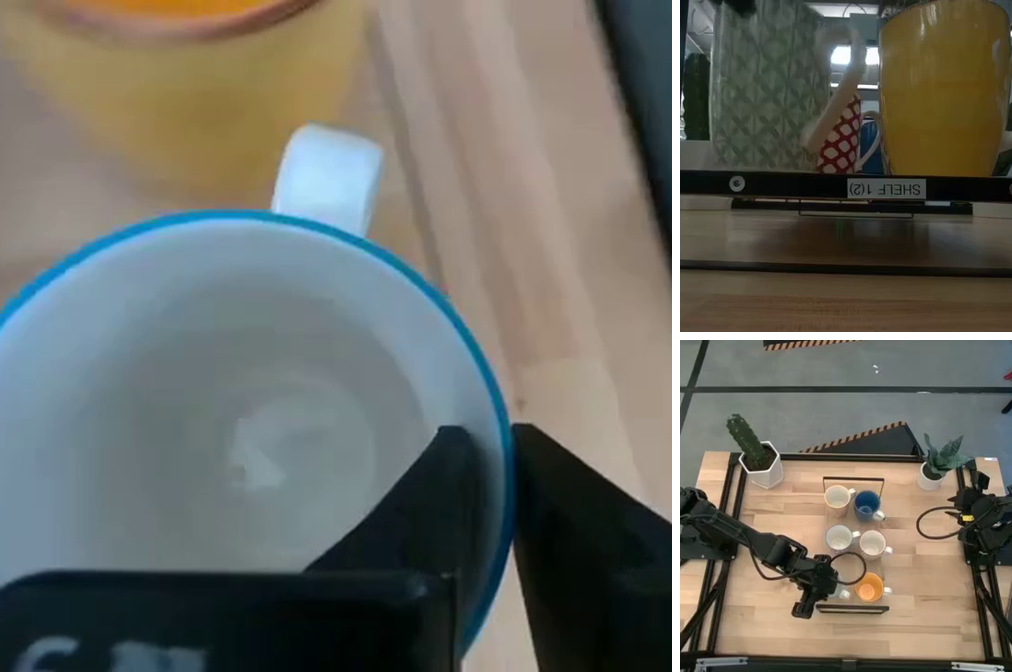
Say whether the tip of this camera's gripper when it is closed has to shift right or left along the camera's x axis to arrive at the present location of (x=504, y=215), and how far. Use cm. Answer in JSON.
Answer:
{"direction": "right", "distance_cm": 4.9}

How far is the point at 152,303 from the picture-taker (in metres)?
0.116

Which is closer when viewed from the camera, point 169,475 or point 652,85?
point 169,475

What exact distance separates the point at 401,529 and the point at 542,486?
0.023m

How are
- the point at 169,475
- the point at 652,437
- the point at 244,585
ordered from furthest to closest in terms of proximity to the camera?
the point at 652,437 → the point at 169,475 → the point at 244,585

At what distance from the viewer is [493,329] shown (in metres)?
0.254

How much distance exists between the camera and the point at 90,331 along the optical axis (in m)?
0.112

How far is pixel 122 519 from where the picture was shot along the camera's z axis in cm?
12.3

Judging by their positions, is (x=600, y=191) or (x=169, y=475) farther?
(x=600, y=191)

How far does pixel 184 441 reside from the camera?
0.135m

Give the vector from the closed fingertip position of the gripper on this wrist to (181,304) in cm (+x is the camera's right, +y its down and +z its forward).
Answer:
(-5.5, -2.6, 1.2)

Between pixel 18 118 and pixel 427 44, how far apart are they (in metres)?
0.172

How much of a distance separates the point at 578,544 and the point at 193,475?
0.092 meters

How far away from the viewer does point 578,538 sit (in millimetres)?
64

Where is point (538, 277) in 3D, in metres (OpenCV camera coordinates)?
(0.091, -0.026, 0.261)

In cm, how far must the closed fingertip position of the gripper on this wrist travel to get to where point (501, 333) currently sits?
15.6

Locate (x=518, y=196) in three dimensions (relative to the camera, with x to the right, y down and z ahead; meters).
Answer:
(0.083, -0.063, 0.267)

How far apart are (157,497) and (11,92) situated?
0.142m

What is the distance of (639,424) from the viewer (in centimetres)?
25.5

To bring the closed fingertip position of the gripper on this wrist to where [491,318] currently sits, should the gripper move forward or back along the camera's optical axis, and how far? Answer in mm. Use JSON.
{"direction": "forward", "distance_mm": 149}

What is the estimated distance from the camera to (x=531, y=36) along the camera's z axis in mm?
283

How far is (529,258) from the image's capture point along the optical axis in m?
0.262

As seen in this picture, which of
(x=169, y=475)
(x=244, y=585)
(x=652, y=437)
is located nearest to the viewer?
(x=244, y=585)

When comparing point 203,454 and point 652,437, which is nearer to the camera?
point 203,454

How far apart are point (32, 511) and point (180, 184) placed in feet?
0.389

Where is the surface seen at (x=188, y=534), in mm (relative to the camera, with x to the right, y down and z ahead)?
(-31, 42, 132)

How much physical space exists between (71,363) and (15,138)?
11.8 cm
